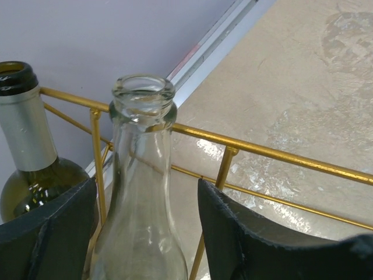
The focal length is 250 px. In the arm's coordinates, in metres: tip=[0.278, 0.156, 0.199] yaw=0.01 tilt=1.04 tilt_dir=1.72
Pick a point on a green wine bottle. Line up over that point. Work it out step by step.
Green wine bottle: at (23, 128)
Going straight down, the gripper lands at: (146, 183)
Error right in the image ≈ -0.071 m
Error up in the image ≈ 0.032 m
Image right, in the arm's axes = (cos(yaw), sin(yaw)) = (cos(0.01), sin(0.01)) = (1.000, 0.010)
Image up, in the arm's axes = (-sin(yaw), cos(yaw)) = (-0.010, 1.000)
Move = error right · image right + error up · image up = -0.071 · (1.000, 0.010) + 0.032 · (-0.010, 1.000) = (-0.071, 0.031) m
Target = tip + move = (0.278, 0.156) + (-0.071, 0.031) = (0.207, 0.187) m
Length of the move = √((-0.071)² + 0.031²) = 0.077 m
Lined up before moving (within 0.02 m)? 0.077 ≥ 0.02, so no
